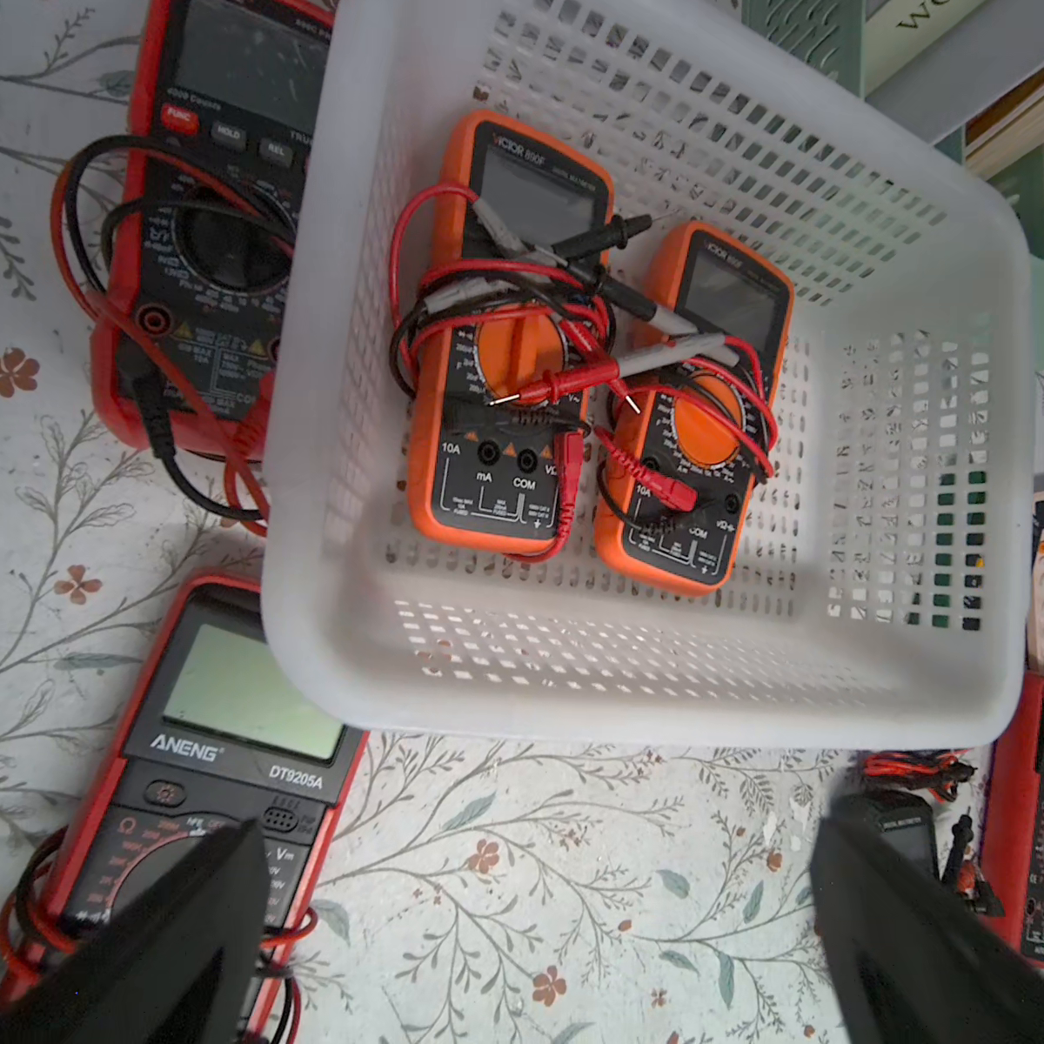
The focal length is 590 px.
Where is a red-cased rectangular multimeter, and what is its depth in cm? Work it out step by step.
Location: (228, 752)
Edges: (113, 736), (332, 836)
Size in the image = √((332 - 113)² + (836 - 736)²) = 241 px
True size ≈ 8.5 cm
Depth = focal length · true size / size in the image = 590 · 8.5 / 241 = 20.8 cm
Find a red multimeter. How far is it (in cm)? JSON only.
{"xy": [228, 89], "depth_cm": 21.3}
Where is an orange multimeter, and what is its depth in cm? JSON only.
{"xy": [715, 280], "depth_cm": 30.1}
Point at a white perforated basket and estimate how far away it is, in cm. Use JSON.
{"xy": [692, 136], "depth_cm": 26.3}
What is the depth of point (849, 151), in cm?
26.5
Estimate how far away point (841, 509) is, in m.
0.365
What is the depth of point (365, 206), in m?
0.177
